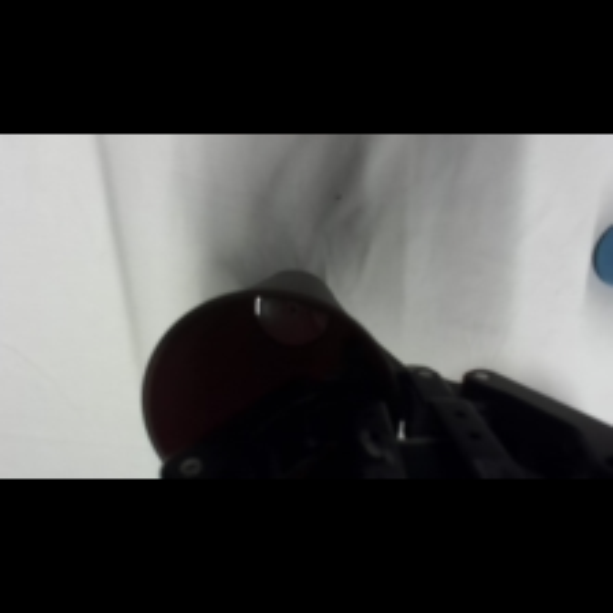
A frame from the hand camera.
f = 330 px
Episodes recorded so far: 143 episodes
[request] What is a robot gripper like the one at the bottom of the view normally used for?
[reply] It is used to grasp, hold and move objects.
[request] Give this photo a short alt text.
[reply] Robot gripper over pale fabric
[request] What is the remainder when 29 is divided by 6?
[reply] The remainder is 5, because 6 times 4 is 24 and 29 minus 24 is 5.
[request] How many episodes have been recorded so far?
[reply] So far, 143 episodes have been recorded.
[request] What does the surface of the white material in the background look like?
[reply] It looks like smooth, pale cloth with soft folds and shadows.
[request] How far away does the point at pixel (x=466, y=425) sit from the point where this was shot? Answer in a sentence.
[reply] The scene depth at the point at pixel (x=466, y=425) is 3.5 inches.
